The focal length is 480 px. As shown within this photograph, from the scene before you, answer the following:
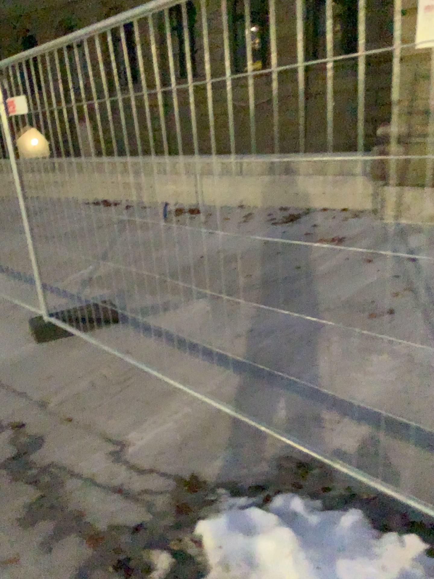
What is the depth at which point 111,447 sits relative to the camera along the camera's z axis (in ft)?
7.73

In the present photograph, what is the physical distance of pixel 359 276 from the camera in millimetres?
4562

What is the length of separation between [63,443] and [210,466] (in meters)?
0.80

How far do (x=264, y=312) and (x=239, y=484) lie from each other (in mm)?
1990

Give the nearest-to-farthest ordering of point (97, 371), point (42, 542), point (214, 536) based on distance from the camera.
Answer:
point (214, 536) < point (42, 542) < point (97, 371)

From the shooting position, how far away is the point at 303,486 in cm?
197

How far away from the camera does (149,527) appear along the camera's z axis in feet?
6.10

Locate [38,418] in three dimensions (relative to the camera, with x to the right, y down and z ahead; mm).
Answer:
(-996, 758, 2666)

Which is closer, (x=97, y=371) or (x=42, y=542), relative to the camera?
(x=42, y=542)

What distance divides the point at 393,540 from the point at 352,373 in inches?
53.8

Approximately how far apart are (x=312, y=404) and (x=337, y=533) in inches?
38.8

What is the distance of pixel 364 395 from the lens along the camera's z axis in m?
2.64

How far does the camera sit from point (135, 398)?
110 inches

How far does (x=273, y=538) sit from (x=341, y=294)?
2.78 metres

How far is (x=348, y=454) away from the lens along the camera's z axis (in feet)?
6.91

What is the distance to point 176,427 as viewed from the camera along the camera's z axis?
247 centimetres

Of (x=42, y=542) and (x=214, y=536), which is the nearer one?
(x=214, y=536)

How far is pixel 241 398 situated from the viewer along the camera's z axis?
2666 millimetres

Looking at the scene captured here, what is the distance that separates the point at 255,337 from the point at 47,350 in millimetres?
1538

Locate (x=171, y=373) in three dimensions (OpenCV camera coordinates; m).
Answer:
(-0.28, 0.57, 3.03)

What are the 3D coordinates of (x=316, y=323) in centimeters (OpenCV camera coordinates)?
(76, 31, 362)

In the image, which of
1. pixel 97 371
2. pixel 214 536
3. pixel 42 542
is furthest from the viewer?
pixel 97 371
